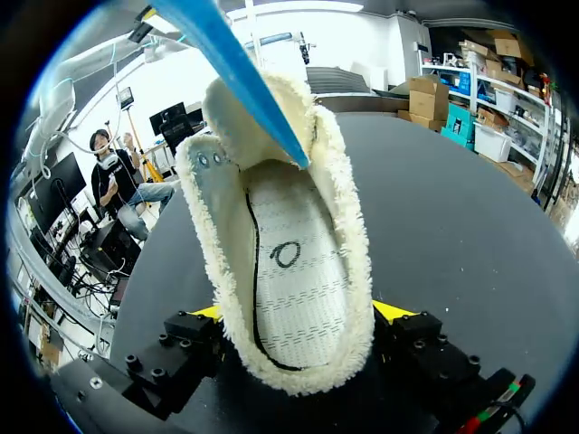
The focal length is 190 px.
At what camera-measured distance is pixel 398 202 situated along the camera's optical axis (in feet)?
0.618

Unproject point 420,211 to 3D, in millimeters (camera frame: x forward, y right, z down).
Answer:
(173, 125, -21)

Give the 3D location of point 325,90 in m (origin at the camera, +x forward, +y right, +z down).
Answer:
(2.105, 0.318, -1.947)

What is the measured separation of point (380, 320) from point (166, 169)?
3.805 meters

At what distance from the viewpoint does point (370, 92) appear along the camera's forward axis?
7.261ft

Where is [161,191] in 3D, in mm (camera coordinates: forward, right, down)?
(1382, -1305, -370)

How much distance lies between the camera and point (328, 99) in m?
1.404

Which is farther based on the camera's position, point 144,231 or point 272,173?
point 144,231

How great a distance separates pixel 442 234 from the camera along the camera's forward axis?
14.6cm

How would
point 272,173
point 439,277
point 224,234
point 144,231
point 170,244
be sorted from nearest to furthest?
point 224,234, point 439,277, point 272,173, point 170,244, point 144,231

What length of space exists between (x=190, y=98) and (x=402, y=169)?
3.130 metres

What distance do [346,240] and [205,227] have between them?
0.061m

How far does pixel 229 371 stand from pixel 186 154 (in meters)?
0.127

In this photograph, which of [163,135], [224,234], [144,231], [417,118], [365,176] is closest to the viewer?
[224,234]

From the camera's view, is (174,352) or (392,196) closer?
(174,352)

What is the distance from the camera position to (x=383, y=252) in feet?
0.468

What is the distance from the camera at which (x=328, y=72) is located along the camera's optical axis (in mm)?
1951

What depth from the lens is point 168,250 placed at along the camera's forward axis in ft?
0.581

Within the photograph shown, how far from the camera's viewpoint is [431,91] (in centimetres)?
107.8

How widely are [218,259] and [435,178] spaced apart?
0.943 feet

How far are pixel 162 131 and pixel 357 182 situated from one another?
2686 mm

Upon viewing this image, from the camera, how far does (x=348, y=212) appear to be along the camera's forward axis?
0.080 metres

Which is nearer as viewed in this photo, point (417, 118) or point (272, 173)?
point (272, 173)
